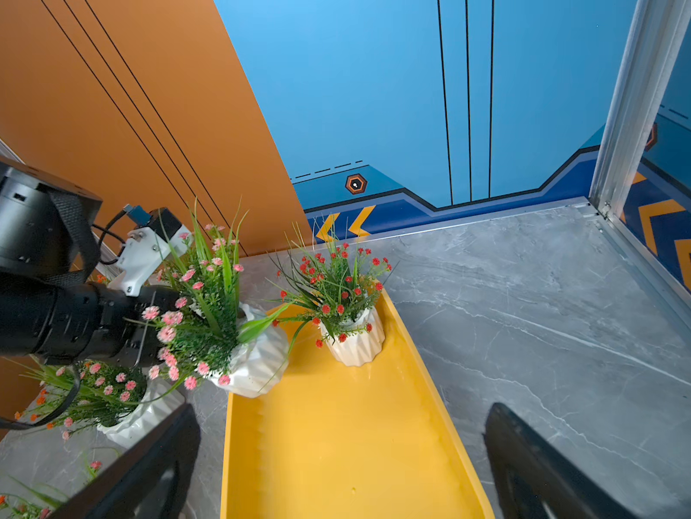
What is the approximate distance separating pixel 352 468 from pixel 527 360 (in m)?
0.257

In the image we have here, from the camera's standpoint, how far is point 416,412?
380 mm

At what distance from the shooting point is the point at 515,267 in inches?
19.22

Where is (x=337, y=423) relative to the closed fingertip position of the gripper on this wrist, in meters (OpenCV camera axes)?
(-0.011, 0.159, 0.302)

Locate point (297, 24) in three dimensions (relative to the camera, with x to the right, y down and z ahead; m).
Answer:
(-0.077, -0.349, 0.456)

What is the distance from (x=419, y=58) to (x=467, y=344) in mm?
424

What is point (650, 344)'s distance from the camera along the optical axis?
1.170 feet

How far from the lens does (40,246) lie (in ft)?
0.645

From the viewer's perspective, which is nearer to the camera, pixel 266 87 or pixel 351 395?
pixel 351 395

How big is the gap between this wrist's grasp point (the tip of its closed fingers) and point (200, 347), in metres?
0.219

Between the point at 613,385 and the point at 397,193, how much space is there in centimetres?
43.8

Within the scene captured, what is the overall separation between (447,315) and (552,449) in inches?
16.00

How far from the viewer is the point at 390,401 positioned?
0.399 m

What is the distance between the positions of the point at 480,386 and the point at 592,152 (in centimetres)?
45.9

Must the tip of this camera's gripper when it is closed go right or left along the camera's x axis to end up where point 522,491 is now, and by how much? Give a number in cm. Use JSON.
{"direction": "right", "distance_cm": 5.0}

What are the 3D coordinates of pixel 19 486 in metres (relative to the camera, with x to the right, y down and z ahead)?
(-0.540, 0.350, 0.477)

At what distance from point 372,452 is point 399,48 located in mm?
551

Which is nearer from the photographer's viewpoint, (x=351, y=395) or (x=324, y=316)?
(x=324, y=316)

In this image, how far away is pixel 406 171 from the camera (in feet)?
1.950

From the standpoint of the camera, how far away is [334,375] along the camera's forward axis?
1.476 feet

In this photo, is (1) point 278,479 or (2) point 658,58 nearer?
(1) point 278,479

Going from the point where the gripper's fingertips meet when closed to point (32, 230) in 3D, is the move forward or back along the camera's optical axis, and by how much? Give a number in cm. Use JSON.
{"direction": "forward", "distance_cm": 9.6}

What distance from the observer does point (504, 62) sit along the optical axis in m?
0.460

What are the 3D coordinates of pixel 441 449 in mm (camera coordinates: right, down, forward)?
(109, 202, 337)

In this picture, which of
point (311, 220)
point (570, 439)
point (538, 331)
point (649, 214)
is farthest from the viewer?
point (311, 220)

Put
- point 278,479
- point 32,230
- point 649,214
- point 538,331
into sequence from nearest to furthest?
point 32,230 → point 278,479 → point 538,331 → point 649,214

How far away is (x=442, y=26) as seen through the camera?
44.0 centimetres
